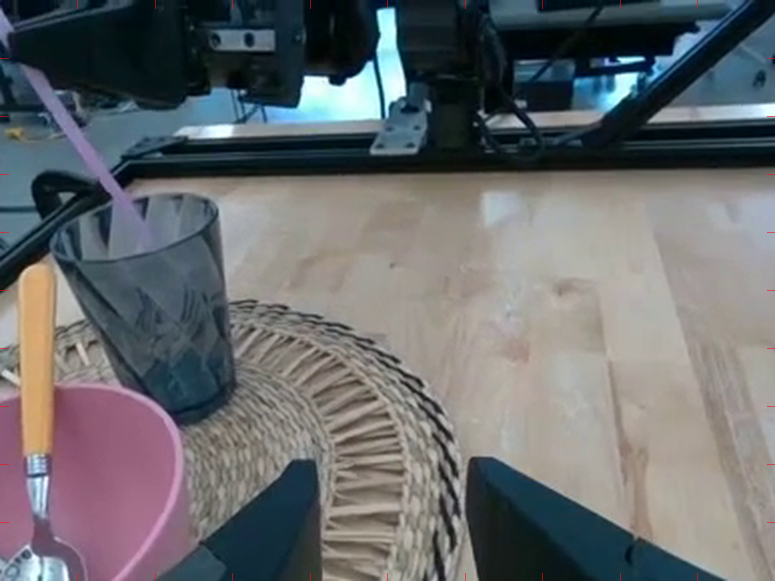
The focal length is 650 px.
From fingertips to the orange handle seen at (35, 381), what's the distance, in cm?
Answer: ~23.8 centimetres
